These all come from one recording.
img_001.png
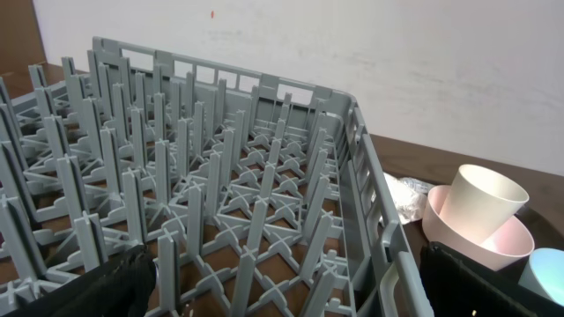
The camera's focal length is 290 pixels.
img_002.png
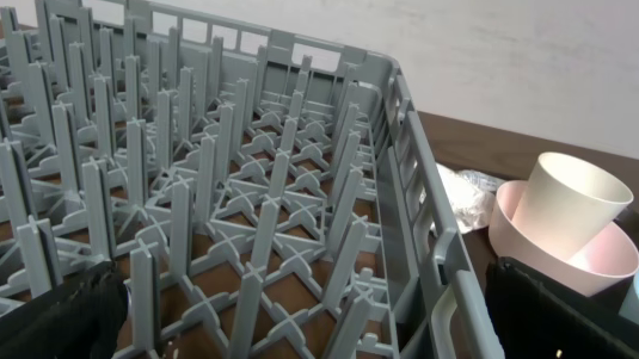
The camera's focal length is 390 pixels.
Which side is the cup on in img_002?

right

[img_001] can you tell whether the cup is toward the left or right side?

right

